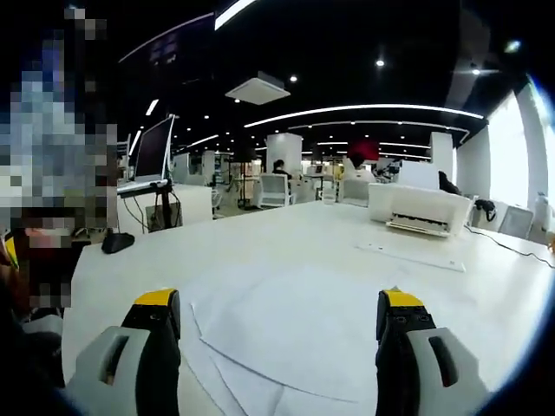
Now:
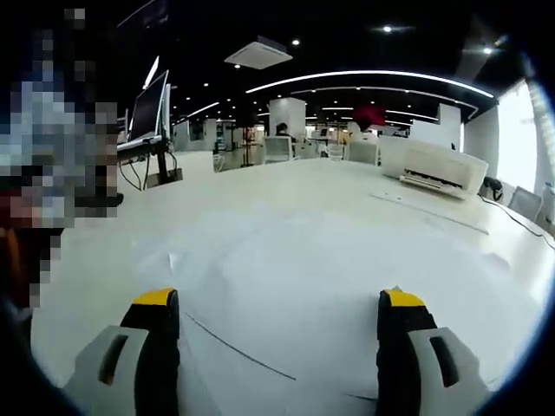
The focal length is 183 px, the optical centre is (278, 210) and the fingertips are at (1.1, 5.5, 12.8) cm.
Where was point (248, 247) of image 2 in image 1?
[252, 299]
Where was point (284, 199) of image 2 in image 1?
[280, 254]
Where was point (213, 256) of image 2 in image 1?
[221, 307]
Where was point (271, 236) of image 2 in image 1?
[271, 289]
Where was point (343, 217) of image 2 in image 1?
[329, 271]
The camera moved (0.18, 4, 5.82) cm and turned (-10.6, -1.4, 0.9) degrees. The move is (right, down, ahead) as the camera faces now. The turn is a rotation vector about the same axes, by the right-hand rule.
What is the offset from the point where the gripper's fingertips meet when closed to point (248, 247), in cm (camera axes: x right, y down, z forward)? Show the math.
In image 1: (252, 299)
Lens distortion: too large to triangulate
Depth by eye ≈ 17.2 cm
Right of the camera = (x - centre x) * depth / focal length = (248 - 278) * 17.2 / 183 = -2.8 cm
Down from the camera = (y - centre y) * depth / focal length = (247 - 210) * 17.2 / 183 = 3.5 cm
From the fingertips = (right, down, depth) - fingertips = (-2.8, 3.5, 17.2) - (1.1, 5.5, 12.8) = (-3.9, -2.0, 4.4) cm
Between the fingers? no
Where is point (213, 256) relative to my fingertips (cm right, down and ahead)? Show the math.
In image 1: (221, 307)
Lens distortion: too large to triangulate
Depth by eye ≈ 15.6 cm
Right of the camera ≈ -5.9 cm
Down from the camera ≈ 4.2 cm
From the fingertips = (right, down, depth) - fingertips = (-5.9, 4.2, 15.6) - (1.1, 5.5, 12.8) = (-7.0, -1.3, 2.8) cm
Between the fingers? no
